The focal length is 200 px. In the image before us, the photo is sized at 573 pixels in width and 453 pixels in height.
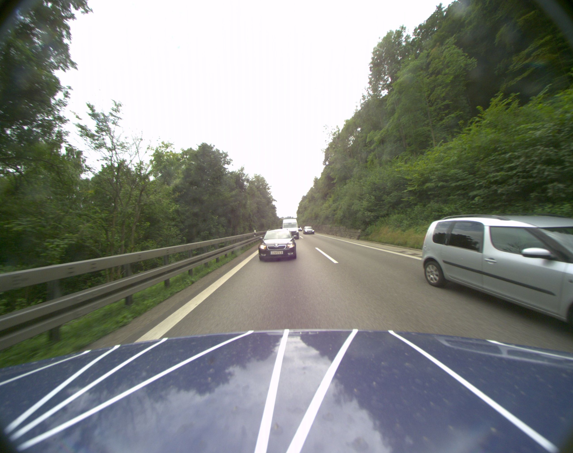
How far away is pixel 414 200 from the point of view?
51.8 ft

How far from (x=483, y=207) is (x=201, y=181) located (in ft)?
70.5

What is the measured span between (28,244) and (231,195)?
17.1 metres

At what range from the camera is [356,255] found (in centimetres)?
1032

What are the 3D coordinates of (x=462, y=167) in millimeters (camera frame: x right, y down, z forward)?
(10208, -3396, 11780)

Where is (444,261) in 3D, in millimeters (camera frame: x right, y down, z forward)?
(3389, 758, 4344)

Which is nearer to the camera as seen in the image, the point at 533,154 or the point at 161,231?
the point at 533,154

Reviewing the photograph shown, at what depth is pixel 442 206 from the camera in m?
12.8

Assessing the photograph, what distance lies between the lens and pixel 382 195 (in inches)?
748

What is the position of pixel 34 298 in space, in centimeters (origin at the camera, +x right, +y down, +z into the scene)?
(-310, 88, 249)

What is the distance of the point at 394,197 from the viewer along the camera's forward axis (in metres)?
17.6

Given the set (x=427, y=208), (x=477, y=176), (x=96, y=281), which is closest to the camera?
(x=96, y=281)

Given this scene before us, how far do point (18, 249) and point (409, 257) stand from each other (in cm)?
1579

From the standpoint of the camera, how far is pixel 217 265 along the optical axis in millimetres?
9326

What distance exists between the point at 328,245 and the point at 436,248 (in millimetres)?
11178

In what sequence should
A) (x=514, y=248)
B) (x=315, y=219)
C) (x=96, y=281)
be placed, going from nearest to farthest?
(x=96, y=281), (x=514, y=248), (x=315, y=219)

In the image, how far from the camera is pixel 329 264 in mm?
8477

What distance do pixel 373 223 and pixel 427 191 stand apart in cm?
476

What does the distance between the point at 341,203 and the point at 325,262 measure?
2171cm

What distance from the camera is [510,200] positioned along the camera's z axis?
29.2 ft

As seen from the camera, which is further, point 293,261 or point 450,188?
point 450,188

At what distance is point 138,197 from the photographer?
41.1 feet

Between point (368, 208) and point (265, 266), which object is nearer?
point (265, 266)
